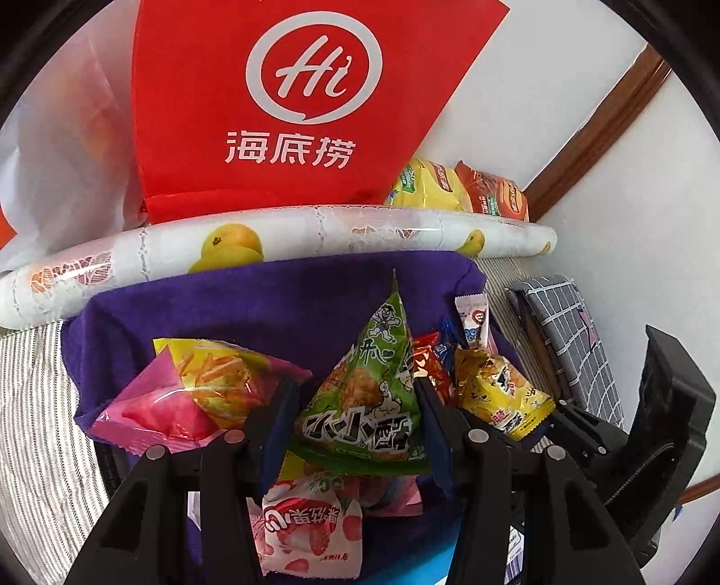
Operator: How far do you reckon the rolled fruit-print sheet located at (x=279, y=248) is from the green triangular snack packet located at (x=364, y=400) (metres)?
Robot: They're about 0.124 m apart.
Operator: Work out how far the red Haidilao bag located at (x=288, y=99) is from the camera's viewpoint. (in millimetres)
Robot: Close to 132 mm.
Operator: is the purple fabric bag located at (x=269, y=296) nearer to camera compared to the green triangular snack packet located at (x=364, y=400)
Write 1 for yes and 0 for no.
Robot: 0
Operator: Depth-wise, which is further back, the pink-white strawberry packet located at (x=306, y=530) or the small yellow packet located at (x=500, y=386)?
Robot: The small yellow packet sits farther back.
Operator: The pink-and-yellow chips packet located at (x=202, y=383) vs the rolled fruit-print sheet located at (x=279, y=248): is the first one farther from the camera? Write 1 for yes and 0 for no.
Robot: 0
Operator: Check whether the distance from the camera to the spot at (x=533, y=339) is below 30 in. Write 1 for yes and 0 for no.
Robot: 1
